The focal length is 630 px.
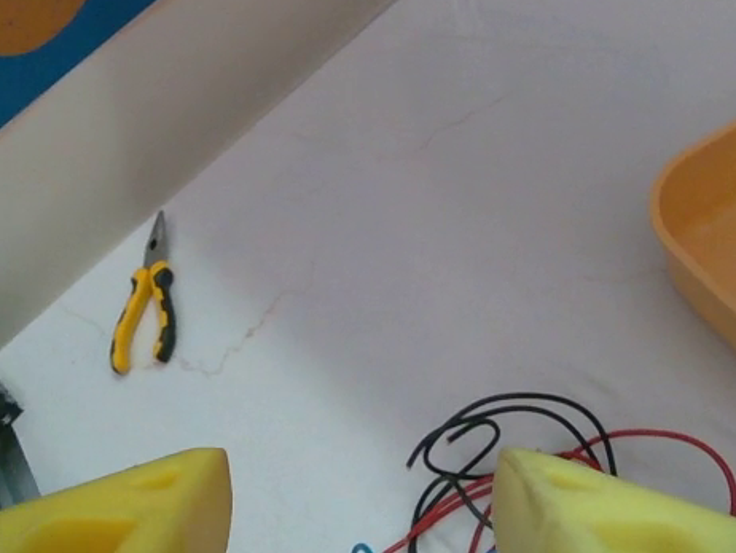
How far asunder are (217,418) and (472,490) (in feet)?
0.619

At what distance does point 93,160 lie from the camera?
59.9cm

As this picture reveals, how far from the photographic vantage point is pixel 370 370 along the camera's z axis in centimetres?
42.5

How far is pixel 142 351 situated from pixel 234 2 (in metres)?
0.358

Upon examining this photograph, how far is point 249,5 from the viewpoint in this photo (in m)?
0.629

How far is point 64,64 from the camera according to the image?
54.0 centimetres

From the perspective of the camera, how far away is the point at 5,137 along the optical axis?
0.537m

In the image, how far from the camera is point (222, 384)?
1.512ft

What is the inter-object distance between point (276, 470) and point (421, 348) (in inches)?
4.86

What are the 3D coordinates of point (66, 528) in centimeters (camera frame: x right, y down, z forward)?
(-3.5, 2.9, 7.1)

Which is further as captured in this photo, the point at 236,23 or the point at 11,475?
the point at 236,23

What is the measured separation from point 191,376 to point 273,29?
1.279 ft

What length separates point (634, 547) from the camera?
2.94 inches

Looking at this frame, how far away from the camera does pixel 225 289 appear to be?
513 mm

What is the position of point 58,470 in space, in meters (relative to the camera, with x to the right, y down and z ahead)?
(-0.234, 0.147, 0.469)

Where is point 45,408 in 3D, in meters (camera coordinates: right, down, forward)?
(-0.265, 0.108, 0.508)

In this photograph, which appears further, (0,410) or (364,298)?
(0,410)

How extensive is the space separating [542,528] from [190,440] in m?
0.409

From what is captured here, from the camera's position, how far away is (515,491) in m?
0.083

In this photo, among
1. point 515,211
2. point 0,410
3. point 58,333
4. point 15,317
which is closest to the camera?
point 515,211

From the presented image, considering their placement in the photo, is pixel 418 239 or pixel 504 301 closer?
pixel 504 301

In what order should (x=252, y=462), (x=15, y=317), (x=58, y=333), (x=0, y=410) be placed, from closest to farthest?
(x=252, y=462), (x=0, y=410), (x=58, y=333), (x=15, y=317)

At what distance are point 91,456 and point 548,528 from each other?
46.8 centimetres
